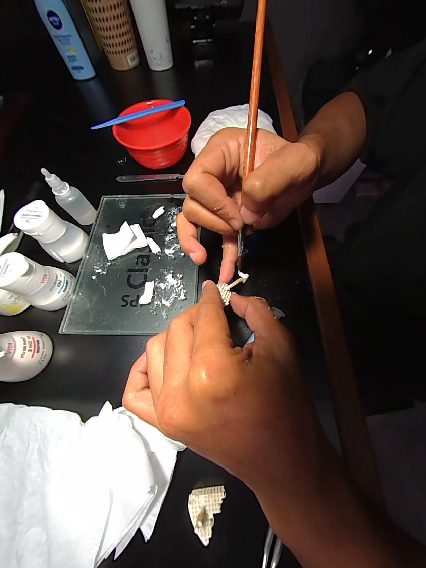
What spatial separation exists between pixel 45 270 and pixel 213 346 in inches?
8.53

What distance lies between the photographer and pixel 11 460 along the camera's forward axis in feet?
0.539

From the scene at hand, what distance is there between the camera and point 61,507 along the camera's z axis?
0.473ft

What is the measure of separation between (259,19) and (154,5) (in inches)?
18.06

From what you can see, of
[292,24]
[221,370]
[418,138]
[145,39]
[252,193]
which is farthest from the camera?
[292,24]

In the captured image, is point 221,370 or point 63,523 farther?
point 63,523

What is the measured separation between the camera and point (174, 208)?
0.267 metres

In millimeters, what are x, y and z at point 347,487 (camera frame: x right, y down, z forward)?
(69, 105, 99)

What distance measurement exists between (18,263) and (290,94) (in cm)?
115.8

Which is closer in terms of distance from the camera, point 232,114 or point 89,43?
point 232,114

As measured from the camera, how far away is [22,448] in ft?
0.541

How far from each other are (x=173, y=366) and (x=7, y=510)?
211 millimetres

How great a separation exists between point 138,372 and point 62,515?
0.120 metres

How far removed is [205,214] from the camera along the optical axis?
15.0 cm

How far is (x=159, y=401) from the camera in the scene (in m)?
0.094

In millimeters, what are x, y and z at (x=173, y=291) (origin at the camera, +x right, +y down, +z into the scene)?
(-46, 8, 221)

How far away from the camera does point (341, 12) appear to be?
62.4 cm

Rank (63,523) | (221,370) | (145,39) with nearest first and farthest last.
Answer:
(221,370)
(63,523)
(145,39)

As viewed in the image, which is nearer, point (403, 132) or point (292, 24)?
point (403, 132)

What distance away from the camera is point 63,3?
0.352 m

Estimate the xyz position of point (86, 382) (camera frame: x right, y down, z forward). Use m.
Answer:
(-0.149, 0.116, 0.226)

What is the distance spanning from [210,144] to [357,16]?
1070 mm

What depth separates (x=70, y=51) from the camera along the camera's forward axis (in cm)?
39.4
